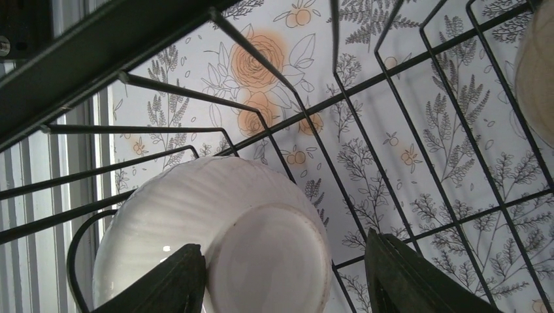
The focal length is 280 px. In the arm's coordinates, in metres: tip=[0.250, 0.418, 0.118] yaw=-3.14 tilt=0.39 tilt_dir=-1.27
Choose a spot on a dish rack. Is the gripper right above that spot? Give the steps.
Dish rack: at (43, 89)
Where the gripper would land: (285, 252)
Offset right in the image ~ -0.054 m
Offset up in the image ~ 0.053 m
Image right, in the arm's axes = (cos(yaw), sin(yaw)) = (cos(-3.14), sin(-3.14)) = (-1.000, -0.002)
Image up, in the arm's axes = (-sin(yaw), cos(yaw)) = (0.002, -1.000)
Move = offset right * image right + offset up * image up = -0.054 * (-1.000, -0.002) + 0.053 * (0.002, -1.000) = (0.054, -0.053) m
New position = tip + move = (0.250, 0.418) + (0.054, -0.053) = (0.304, 0.365) m
Length of the move = sqrt(0.054**2 + (-0.053)**2) = 0.076 m
Lined up (within 0.02 m)? 0.076 >= 0.02, so no
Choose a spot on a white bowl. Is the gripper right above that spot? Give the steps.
White bowl: at (220, 203)
Where the gripper would land: (285, 252)
Offset right in the image ~ -0.026 m
Offset up in the image ~ 0.017 m
Image right, in the arm's axes = (cos(yaw), sin(yaw)) = (cos(-3.14), sin(-3.14)) = (-1.000, -0.002)
Image up, in the arm's axes = (-sin(yaw), cos(yaw)) = (0.002, -1.000)
Move = offset right * image right + offset up * image up = -0.026 * (-1.000, -0.002) + 0.017 * (0.002, -1.000) = (0.026, -0.017) m
New position = tip + move = (0.250, 0.418) + (0.026, -0.017) = (0.276, 0.401) m
Length of the move = sqrt(0.026**2 + (-0.017)**2) = 0.031 m
Lined up (within 0.02 m)? 0.031 >= 0.02, so no
